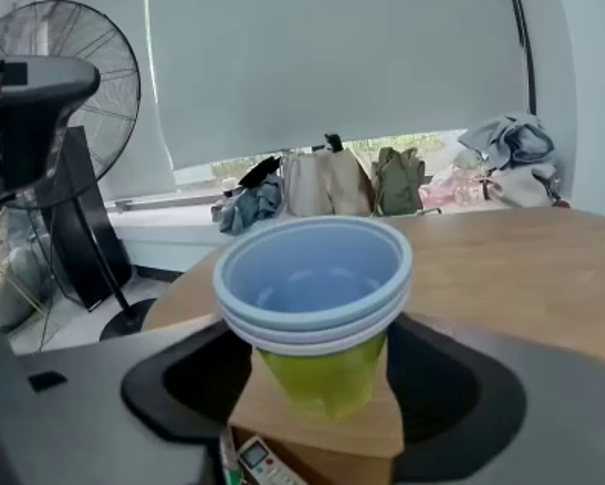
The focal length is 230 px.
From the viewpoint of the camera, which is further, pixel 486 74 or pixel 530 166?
pixel 486 74

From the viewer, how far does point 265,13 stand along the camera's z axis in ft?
2.167

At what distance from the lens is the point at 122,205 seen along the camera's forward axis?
1604 mm

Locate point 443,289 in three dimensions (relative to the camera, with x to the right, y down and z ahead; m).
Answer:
(0.206, 0.076, 0.306)

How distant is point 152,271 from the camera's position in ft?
4.519

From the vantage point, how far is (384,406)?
0.641 ft

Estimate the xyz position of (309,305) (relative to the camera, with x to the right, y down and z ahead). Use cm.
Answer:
(0.3, 2.9, 10.6)

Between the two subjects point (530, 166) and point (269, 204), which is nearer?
point (530, 166)

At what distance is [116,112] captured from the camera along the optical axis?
661 mm

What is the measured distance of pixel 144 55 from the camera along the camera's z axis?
34.39 inches

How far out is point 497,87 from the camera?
0.580 m

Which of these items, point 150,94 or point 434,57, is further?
point 150,94

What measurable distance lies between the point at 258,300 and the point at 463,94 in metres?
1.015

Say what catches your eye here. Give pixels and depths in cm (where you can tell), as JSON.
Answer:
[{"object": "fan", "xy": [115, 91], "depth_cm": 63.1}, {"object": "white remote control", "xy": [272, 479]}]

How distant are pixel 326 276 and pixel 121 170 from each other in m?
1.797

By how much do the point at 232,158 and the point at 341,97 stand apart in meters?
0.583

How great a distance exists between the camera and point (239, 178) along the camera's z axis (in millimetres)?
1192

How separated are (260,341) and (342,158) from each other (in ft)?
2.184
